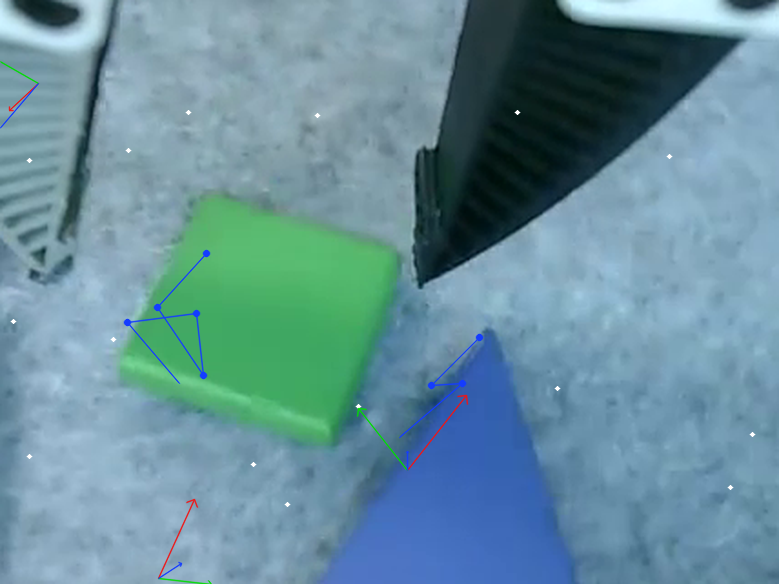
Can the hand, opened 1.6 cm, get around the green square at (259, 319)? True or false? false
